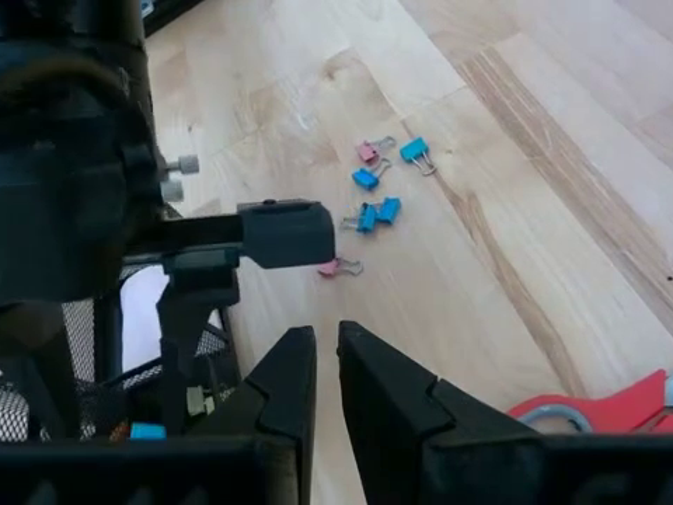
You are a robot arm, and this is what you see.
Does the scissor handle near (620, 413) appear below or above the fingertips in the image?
below
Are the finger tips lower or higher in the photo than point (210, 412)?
higher
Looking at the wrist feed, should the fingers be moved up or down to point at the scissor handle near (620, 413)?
down
